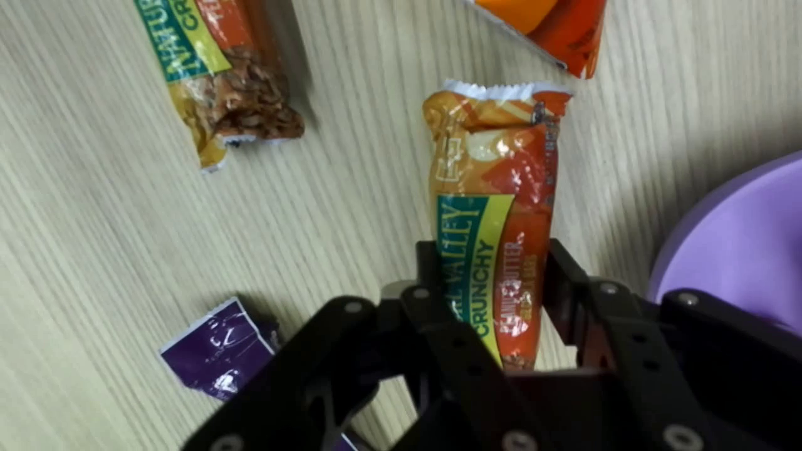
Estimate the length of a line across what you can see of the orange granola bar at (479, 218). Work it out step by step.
Physical size ≈ 3.9 cm
Edges: (433, 213), (550, 228)
Apparent size = √((550 - 433)² + (228 - 213)²) = 118 px
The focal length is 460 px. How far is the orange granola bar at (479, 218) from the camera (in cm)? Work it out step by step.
Depth = focal length × physical size / apparent size = 460 × 3.9 / 118 = 15.2 cm
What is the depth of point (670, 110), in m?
0.19
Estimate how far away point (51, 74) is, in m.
0.19
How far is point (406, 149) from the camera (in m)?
0.20
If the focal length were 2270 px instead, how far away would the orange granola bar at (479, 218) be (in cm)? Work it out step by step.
Depth = focal length × physical size / apparent size = 2270 × 3.9 / 118 = 75.0 cm
